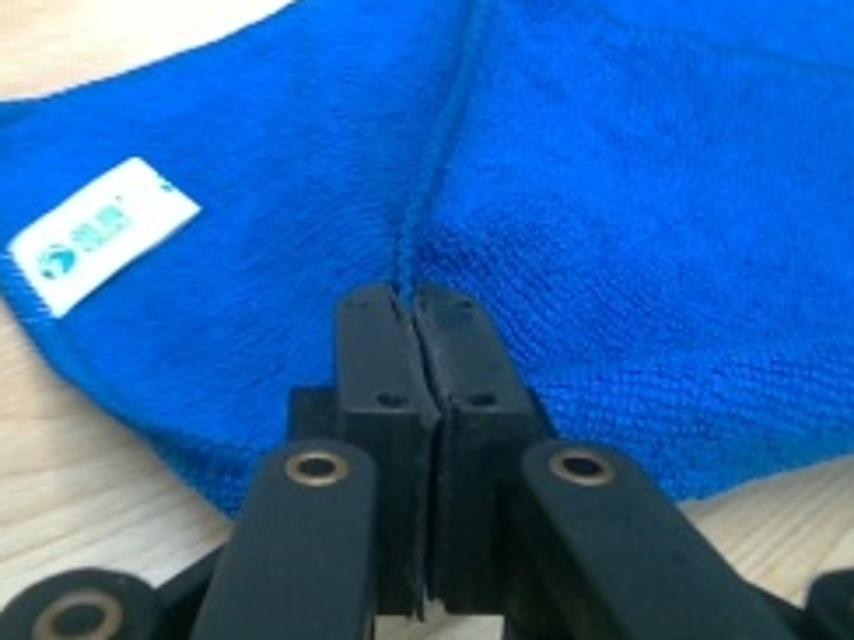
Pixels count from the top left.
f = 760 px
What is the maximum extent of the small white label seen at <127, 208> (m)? 0.034 meters.
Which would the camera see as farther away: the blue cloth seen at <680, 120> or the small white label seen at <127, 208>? The blue cloth.
